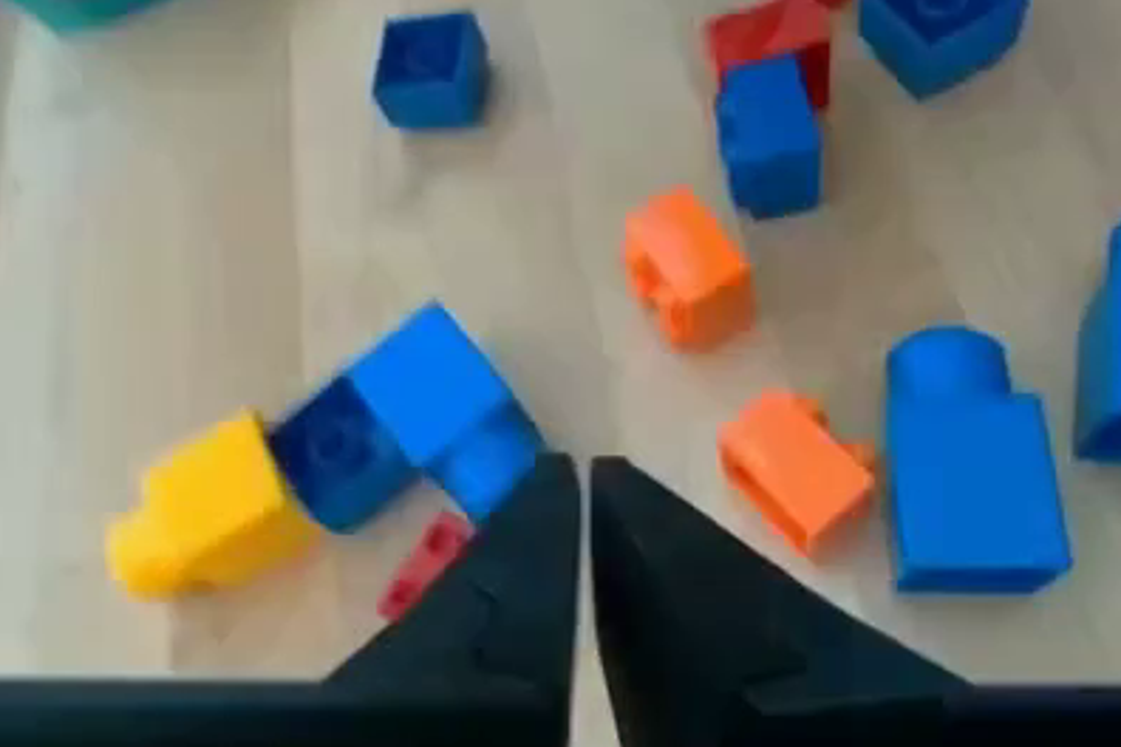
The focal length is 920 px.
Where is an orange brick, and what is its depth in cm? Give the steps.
Position in the image: (680, 256)
Edge pixels: (641, 206), (733, 335)
Size in the image = sqrt((733 - 641)**2 + (335 - 206)**2) = 158 px
Physical size ~ 4.3 cm
Distance = focal length * physical size / size in the image = 920 * 4.3 / 158 = 25.0 cm
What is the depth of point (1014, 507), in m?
0.19
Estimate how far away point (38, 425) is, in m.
0.32
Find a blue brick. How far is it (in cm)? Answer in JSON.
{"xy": [946, 4], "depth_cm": 26.1}
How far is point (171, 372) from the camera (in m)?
0.31
